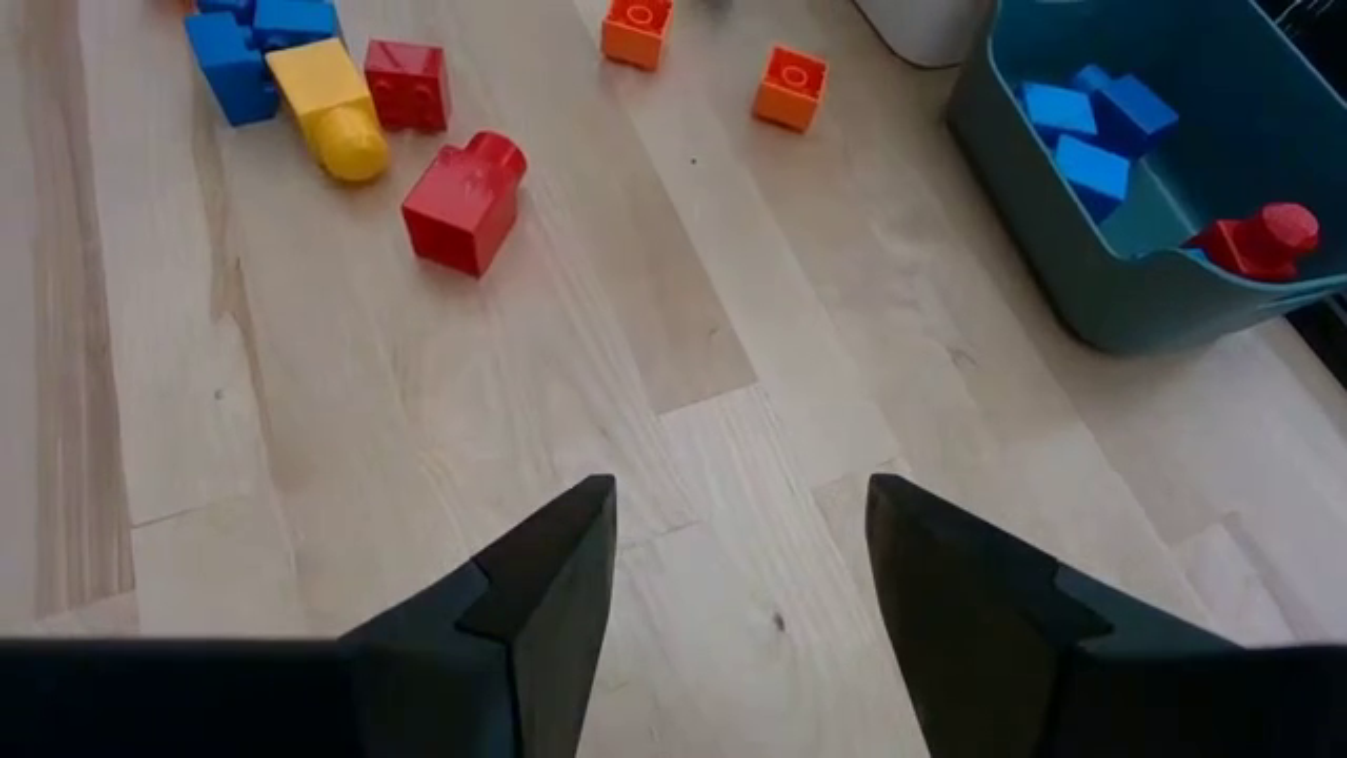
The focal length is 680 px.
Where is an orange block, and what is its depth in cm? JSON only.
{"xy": [792, 85], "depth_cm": 34.7}
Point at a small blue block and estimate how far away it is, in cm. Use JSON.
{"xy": [1097, 169], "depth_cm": 33.7}
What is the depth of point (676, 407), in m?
0.282
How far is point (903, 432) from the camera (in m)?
0.294
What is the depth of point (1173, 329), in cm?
29.8
